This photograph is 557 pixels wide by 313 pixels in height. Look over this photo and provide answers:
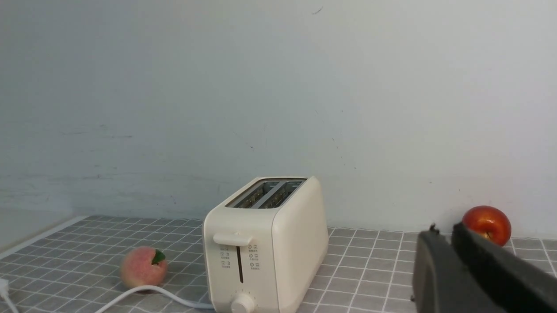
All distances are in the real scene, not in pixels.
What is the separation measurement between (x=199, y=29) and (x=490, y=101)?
60.1 centimetres

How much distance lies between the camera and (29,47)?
109.3 centimetres

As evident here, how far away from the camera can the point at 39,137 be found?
46.80 inches

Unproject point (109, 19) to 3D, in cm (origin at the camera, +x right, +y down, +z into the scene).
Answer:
(-39.9, -32.5, 96.8)

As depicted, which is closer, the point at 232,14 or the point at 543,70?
the point at 543,70

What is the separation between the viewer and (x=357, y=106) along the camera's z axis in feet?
2.596

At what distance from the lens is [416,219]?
2.664 ft

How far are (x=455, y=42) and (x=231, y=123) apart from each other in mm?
485

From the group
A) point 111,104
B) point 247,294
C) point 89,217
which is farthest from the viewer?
point 89,217

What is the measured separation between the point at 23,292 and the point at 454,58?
0.920 m

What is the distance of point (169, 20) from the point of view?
0.905m

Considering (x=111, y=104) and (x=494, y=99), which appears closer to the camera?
(x=494, y=99)

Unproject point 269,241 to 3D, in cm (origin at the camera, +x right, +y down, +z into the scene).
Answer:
(-1.1, 11.3, 53.3)

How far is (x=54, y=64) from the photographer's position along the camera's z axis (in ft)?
3.531

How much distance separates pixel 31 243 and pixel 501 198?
110.9 centimetres

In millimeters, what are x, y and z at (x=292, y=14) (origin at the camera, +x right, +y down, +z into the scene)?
(28, -279, 793)

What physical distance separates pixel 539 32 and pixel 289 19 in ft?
1.425

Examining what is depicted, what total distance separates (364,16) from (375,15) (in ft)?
0.064

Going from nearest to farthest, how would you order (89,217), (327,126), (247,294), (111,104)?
(247,294) < (327,126) < (111,104) < (89,217)

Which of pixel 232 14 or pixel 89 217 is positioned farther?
pixel 89 217

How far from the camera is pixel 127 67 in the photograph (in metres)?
0.988

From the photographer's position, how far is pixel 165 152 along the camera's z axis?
3.341 feet

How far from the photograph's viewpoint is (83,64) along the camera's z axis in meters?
1.039
